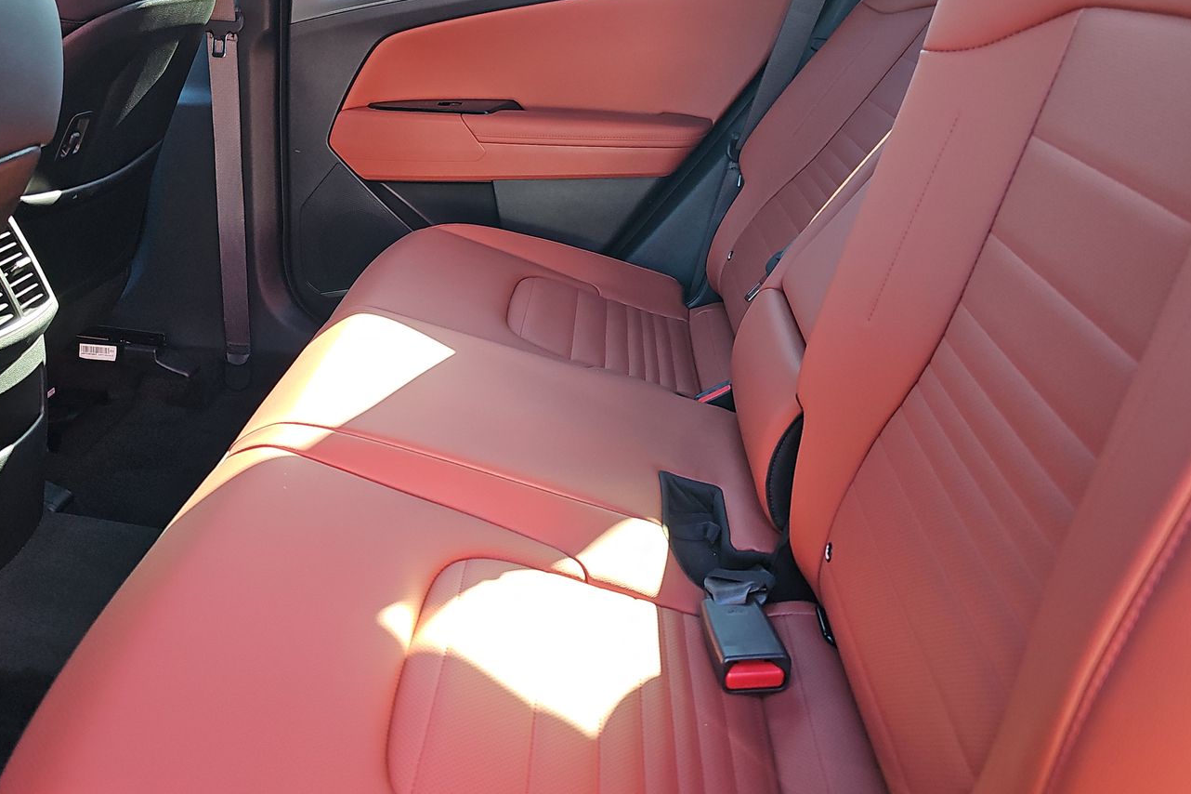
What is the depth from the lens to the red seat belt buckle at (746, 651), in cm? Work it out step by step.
Edge pixels: (745, 603), (745, 693)
Actual size parallel to the image plane ≈ 7.4 cm
Size in the image = 693 − 603 = 90 px
Focal length ≈ 990 px
Depth = focal length × actual size ÷ size in the image = 990 × 7.4 ÷ 90 = 81.4 cm
